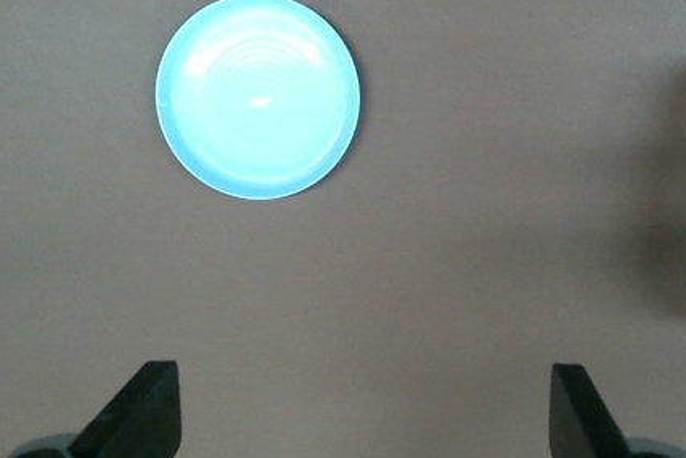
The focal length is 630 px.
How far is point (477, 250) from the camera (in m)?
0.605
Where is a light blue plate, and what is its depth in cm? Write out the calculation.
Location: (257, 93)
Endpoints: (156, 96), (359, 96)
Span in pixels = 359 - 156 = 203 px
Physical span ≈ 18.5 cm
Distance = focal length × physical span / span in pixels = 630 × 18.5 / 203 = 57.4 cm
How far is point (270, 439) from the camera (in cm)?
62.6
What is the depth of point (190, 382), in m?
0.619
